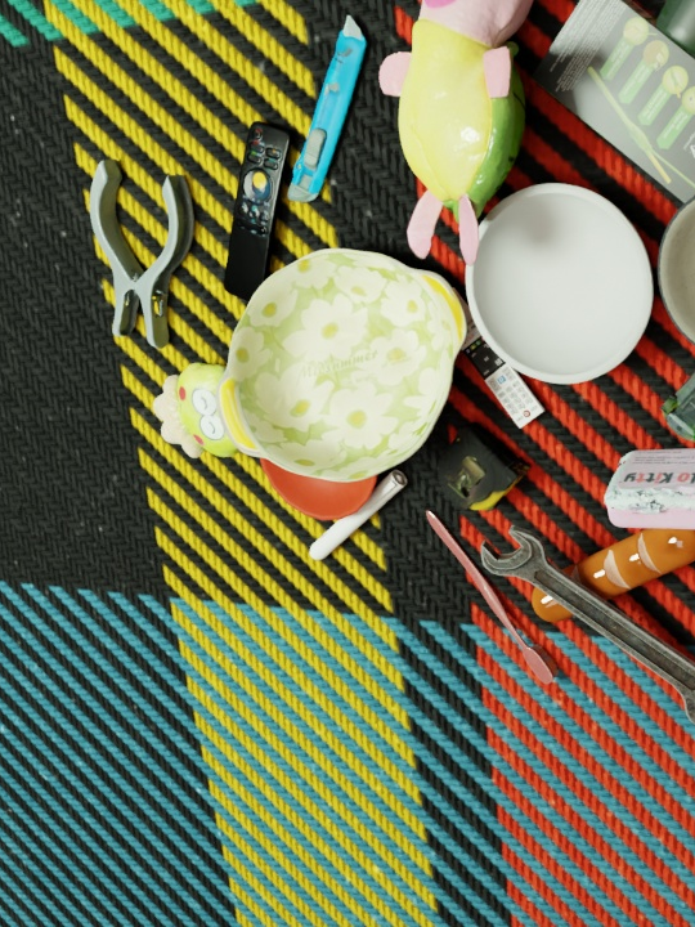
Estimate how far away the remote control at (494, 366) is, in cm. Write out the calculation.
Edges: (463, 305), (544, 412)
Physical size parallel to the image plane ~ 10.9 cm
Apparent size = sqrt((544 - 463)**2 + (412 - 305)**2) = 134 px
Focal length ~ 1180 px
Distance = focal length * physical size / apparent size = 1180 * 10.9 / 134 = 96.0 cm
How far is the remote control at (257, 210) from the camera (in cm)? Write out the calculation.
Edges: (270, 124), (239, 299)
Physical size parallel to the image plane ~ 15.2 cm
Apparent size = sqrt((270 - 239)**2 + (299 - 124)**2) = 178 px
Distance = focal length * physical size / apparent size = 1180 * 15.2 / 178 = 100.8 cm
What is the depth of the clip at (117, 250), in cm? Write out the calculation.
Edges: (166, 178), (128, 334)
Physical size parallel to the image plane ~ 14.4 cm
Apparent size = sqrt((166 - 128)**2 + (334 - 178)**2) = 161 px
Distance = focal length * physical size / apparent size = 1180 * 14.4 / 161 = 105.5 cm
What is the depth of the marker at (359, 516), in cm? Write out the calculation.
Edges: (311, 557), (404, 474)
Physical size parallel to the image plane ~ 11.3 cm
Apparent size = sqrt((404 - 311)**2 + (557 - 474)**2) = 125 px
Distance = focal length * physical size / apparent size = 1180 * 11.3 / 125 = 106.7 cm
